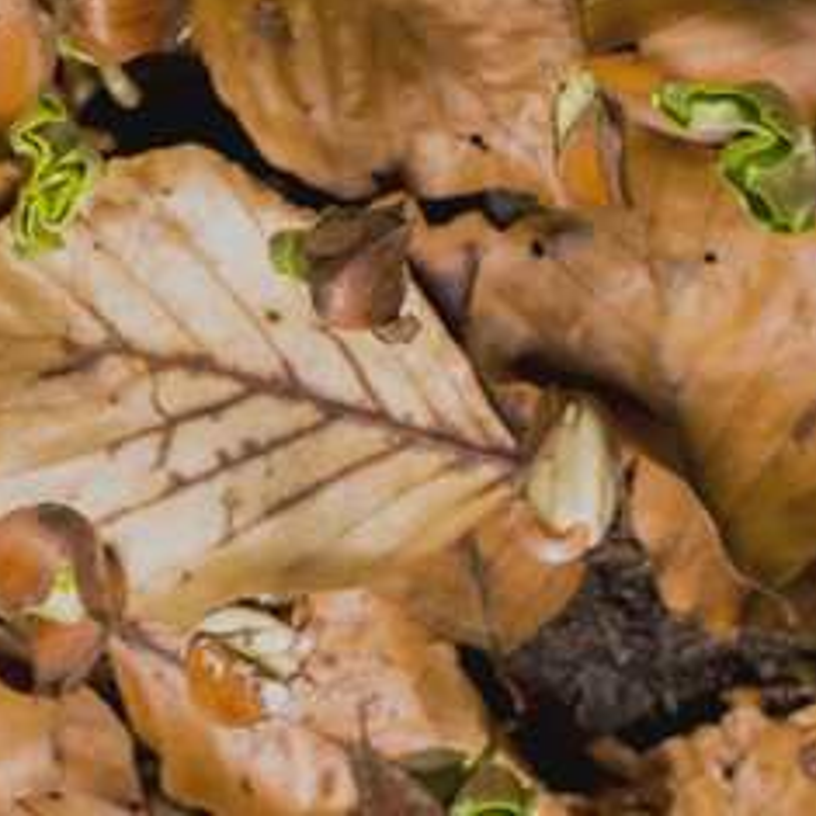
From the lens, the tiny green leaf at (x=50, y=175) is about 328 mm away.
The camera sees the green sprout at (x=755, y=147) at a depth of 326 mm.
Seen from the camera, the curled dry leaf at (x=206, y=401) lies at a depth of 335 mm.
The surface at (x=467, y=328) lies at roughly 338 mm from the camera.
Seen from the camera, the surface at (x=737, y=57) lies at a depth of 334 mm.
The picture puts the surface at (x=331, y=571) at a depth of 336 mm.
